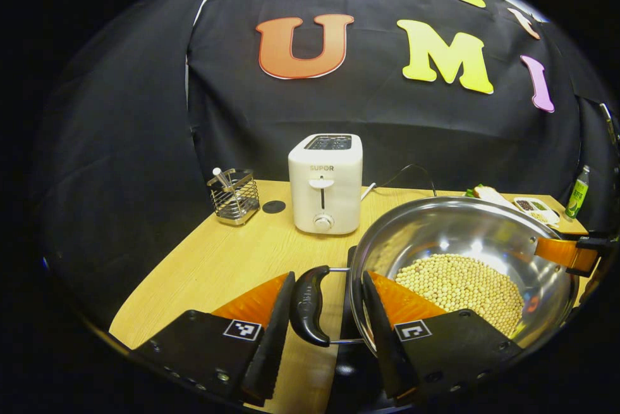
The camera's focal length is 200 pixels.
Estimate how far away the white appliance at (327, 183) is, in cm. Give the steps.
Actual span ≈ 12.0 cm
Edges: (291, 183), (361, 183)
Span in pixels = 361 − 291 = 70 px
Distance from the camera = focal length × actual span / span in pixels = 200 × 12.0 / 70 = 34.3 cm
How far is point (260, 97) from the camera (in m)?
0.56
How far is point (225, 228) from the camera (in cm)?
37.9
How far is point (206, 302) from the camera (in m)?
0.20
